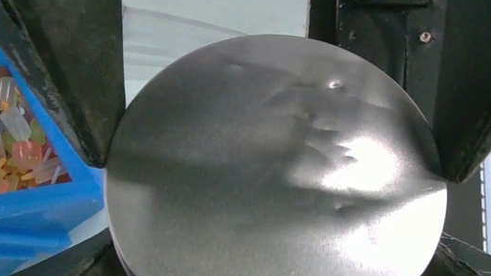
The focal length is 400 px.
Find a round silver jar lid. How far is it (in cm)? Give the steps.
Location: (276, 187)
Edges: (113, 238), (436, 152)
Size in the image = √((436 − 113)² + (238 − 152)²) = 334 px
Physical size ≈ 7.7 cm
Depth = focal length × physical size ÷ size in the image = 400 × 7.7 ÷ 334 = 9.2 cm
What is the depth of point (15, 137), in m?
0.310
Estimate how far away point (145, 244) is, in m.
0.085
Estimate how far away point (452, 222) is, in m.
0.313
